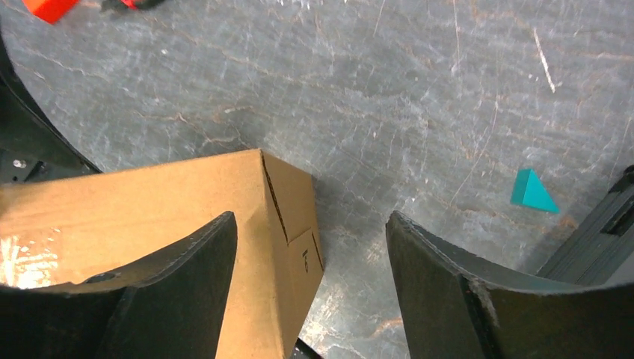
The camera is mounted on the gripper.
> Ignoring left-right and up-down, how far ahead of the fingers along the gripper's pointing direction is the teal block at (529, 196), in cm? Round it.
About 10 centimeters.
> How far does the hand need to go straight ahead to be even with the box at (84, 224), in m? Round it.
About 0.01 meters.
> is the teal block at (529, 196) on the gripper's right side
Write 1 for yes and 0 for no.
1
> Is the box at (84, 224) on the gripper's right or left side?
Left.
